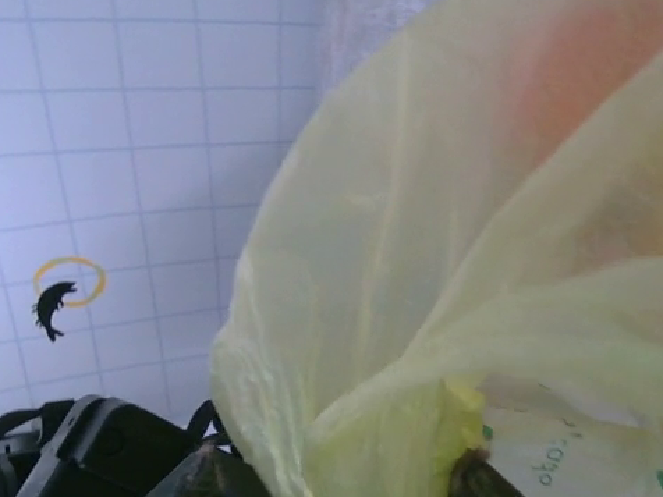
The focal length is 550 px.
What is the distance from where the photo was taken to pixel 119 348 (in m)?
0.702

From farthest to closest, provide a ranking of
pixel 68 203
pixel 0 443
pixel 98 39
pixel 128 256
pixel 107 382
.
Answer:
pixel 107 382
pixel 128 256
pixel 68 203
pixel 98 39
pixel 0 443

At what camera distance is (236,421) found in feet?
0.478

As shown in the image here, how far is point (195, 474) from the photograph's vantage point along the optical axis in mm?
80

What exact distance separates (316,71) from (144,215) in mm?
271

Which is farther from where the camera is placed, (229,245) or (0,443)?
(229,245)

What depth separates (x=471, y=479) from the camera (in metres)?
0.079

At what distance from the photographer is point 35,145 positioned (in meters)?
0.591

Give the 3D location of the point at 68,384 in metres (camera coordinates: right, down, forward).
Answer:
(-0.346, 0.180, 0.697)

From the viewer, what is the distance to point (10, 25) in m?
0.548

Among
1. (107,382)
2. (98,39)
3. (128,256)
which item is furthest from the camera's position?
(107,382)

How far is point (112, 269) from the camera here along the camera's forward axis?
66.4cm

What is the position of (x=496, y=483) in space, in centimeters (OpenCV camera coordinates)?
(2.3, 3.3, 7.6)

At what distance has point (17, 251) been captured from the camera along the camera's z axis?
2.035 ft

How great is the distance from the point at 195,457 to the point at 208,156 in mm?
603

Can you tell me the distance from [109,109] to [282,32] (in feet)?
0.701

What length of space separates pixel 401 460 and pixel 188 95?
1.970ft

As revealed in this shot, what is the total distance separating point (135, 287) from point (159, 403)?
0.596 ft

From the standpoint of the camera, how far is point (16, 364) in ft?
2.177

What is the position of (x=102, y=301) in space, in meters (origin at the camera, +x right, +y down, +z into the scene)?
(-0.288, 0.067, 0.673)

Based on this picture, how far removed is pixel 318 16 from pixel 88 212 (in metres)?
0.352
